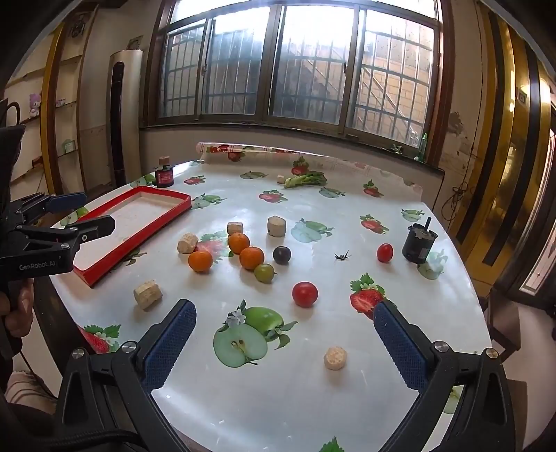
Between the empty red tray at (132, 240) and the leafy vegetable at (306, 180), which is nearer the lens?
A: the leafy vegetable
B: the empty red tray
B
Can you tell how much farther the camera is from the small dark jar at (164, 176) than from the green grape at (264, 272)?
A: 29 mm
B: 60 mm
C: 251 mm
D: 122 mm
C
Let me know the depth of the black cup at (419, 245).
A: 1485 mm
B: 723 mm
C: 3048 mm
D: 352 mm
D
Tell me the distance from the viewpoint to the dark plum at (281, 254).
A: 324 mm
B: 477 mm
A
